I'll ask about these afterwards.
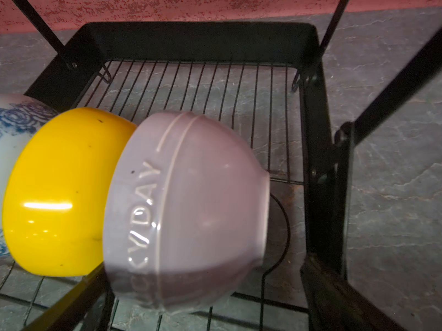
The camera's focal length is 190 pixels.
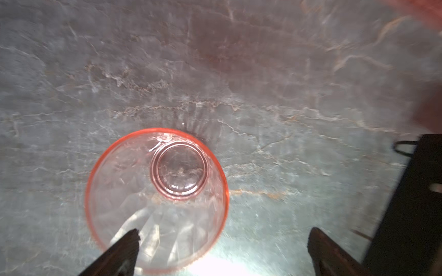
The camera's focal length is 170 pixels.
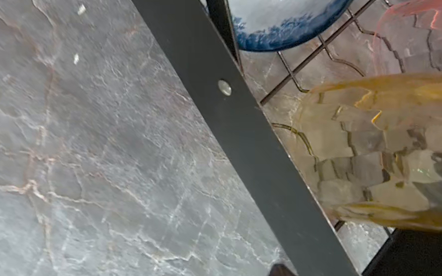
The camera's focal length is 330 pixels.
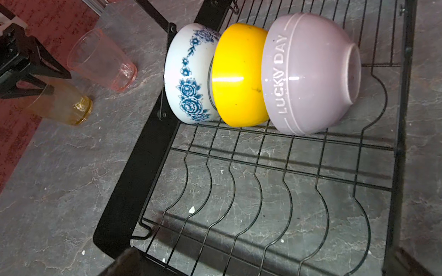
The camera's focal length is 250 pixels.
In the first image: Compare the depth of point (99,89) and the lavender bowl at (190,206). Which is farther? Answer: point (99,89)
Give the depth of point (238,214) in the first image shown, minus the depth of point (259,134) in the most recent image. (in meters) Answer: -0.241
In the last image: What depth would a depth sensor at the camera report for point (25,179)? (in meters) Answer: 0.588
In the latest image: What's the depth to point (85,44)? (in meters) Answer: 0.507
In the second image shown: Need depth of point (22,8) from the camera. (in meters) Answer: 0.176
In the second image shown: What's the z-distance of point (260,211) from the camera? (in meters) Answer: 0.202
